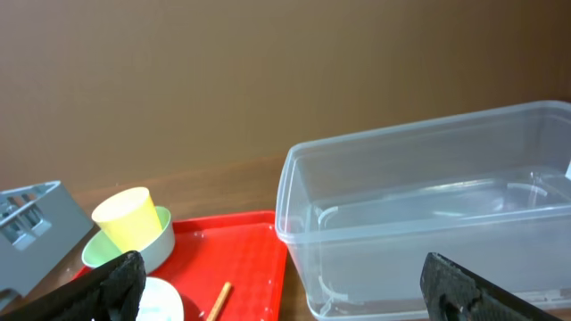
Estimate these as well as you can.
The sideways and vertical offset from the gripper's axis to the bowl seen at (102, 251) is 247 millimeters to the left and 204 millimeters down.
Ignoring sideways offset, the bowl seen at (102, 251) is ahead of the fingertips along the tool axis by 229 millimeters.
